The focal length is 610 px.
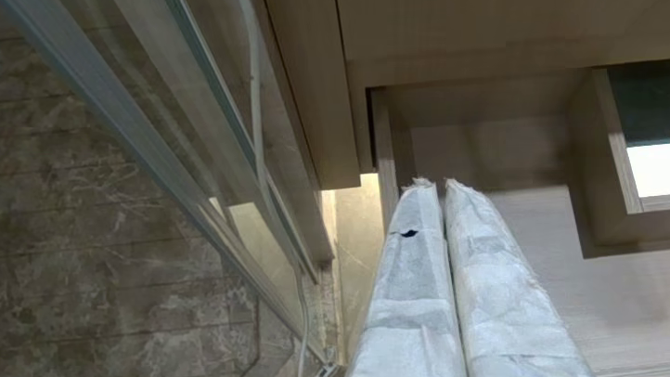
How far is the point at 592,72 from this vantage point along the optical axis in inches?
28.20

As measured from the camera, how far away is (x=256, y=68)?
20.51 inches

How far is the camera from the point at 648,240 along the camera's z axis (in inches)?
28.98

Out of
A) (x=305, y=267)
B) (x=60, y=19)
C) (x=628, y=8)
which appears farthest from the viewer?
(x=305, y=267)

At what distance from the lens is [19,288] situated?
3.476 ft

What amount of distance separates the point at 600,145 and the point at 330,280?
48.2 centimetres

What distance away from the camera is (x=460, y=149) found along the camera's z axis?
81.7cm

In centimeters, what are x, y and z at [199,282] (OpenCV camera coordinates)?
(-22.7, 16.2, 103.0)

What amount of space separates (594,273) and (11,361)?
911 mm

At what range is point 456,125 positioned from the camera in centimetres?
83.2

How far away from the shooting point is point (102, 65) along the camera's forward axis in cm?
25.0

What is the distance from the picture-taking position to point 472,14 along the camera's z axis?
55.2cm

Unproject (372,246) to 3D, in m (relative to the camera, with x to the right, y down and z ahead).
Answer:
(0.067, 0.104, 1.052)

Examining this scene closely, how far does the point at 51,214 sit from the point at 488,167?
2.538ft

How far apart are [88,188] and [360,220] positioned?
1.611 feet

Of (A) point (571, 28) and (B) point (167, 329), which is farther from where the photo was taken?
(B) point (167, 329)

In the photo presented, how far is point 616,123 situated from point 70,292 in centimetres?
88.9

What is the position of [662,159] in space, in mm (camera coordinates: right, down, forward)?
(464, -41, 823)

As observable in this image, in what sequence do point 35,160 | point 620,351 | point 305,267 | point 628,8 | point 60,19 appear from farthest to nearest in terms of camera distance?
point 35,160
point 305,267
point 620,351
point 628,8
point 60,19

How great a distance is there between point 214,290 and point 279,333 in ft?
0.516

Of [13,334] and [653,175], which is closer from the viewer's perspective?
[653,175]

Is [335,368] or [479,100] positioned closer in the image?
[479,100]

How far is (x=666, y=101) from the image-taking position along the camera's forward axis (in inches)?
33.99
